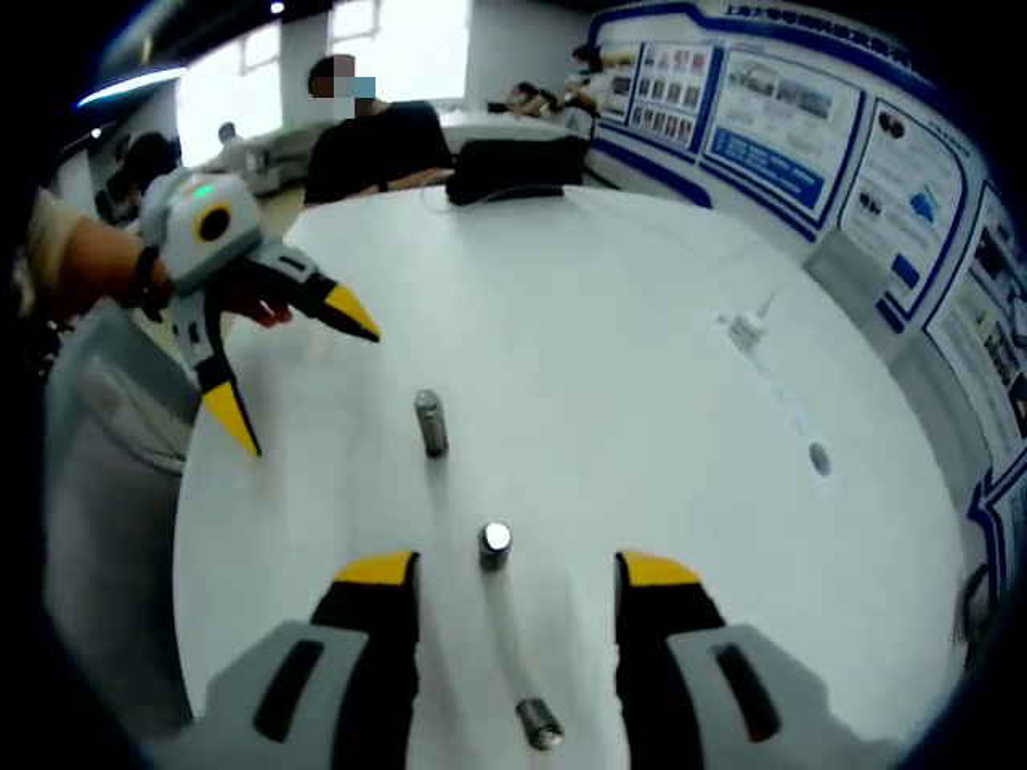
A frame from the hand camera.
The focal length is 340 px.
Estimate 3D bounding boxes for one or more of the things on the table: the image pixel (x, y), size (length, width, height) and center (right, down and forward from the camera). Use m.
silver metal cylinder: [495, 539]; [0.014, 0.013, 0.058]; [-0.010, 0.084, 0.155] m
silver metal cylinder: [429, 408]; [0.015, 0.009, 0.057]; [-0.048, 0.027, 0.199] m

